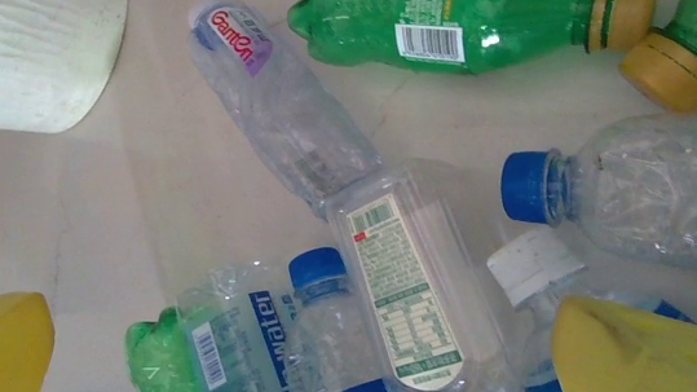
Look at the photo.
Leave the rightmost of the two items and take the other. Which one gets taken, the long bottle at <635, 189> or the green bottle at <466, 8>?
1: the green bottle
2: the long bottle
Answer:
1
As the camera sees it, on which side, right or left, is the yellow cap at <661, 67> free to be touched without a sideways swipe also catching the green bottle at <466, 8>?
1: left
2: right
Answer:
2
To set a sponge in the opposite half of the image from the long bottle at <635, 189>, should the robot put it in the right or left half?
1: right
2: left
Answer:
2
